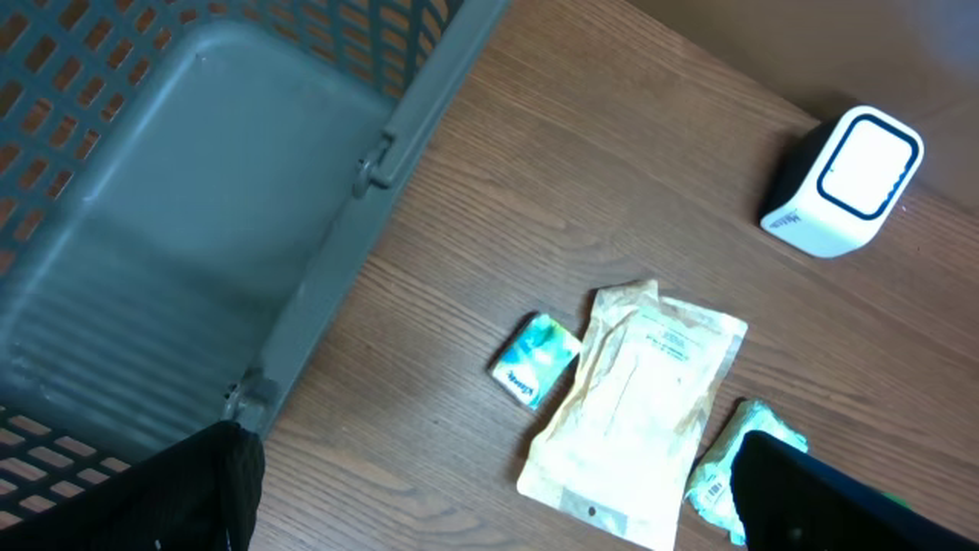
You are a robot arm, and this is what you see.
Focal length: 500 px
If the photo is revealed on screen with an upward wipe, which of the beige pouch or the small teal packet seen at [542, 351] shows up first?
the beige pouch
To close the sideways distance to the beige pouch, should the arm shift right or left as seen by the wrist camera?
right
